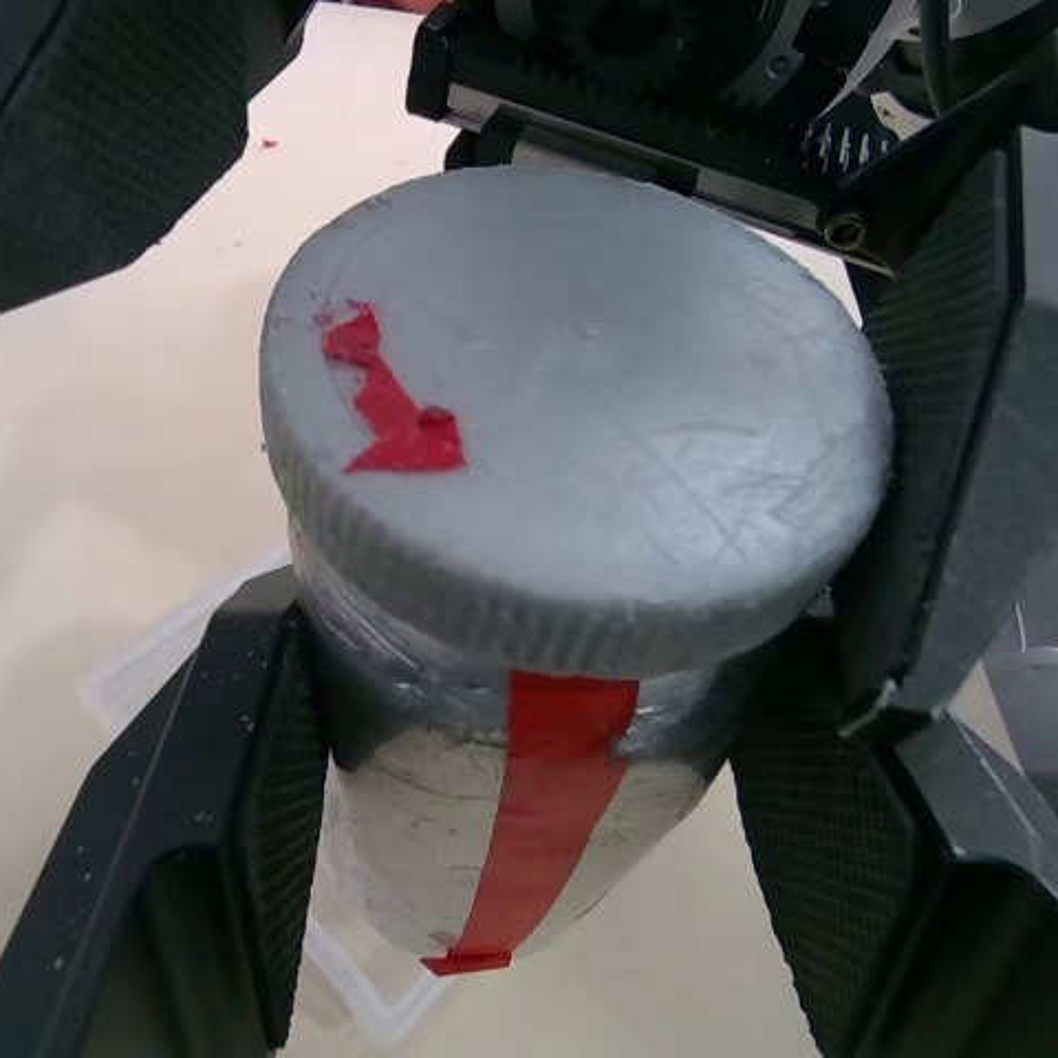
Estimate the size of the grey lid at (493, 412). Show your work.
Physical span ~ 4.4 cm
Endpoints: (261, 379), (885, 468)
Apparent span = sqrt((885 - 261)**2 + (468 - 379)**2) = 630 px
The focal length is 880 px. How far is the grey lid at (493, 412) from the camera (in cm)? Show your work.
Depth = focal length * physical span / apparent span = 880 * 4.4 / 630 = 6.1 cm
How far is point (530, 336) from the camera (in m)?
0.063
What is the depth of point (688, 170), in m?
0.111
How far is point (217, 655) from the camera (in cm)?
7.2
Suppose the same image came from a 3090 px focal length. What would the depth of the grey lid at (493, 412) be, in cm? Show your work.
Depth = focal length * physical span / apparent span = 3090 * 4.4 / 630 = 21.6 cm
